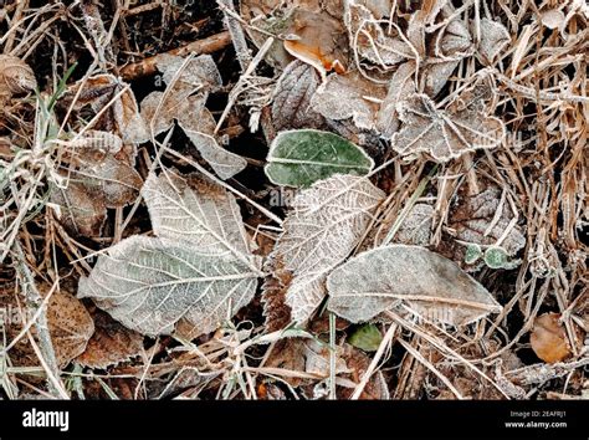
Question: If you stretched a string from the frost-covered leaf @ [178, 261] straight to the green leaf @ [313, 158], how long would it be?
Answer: About 3.0 in apart.

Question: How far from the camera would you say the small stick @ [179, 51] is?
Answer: Roughly 23.8 in.

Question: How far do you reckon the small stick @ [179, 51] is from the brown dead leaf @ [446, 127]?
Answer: Roughly 5.2 in.

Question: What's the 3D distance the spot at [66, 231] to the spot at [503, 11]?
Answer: ~8.9 in

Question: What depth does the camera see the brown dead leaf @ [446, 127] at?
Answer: Maybe 22.6 in.

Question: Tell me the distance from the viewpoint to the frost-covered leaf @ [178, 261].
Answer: The depth is 22.8 in.

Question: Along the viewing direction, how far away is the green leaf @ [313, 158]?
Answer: I'd say 23.0 in.

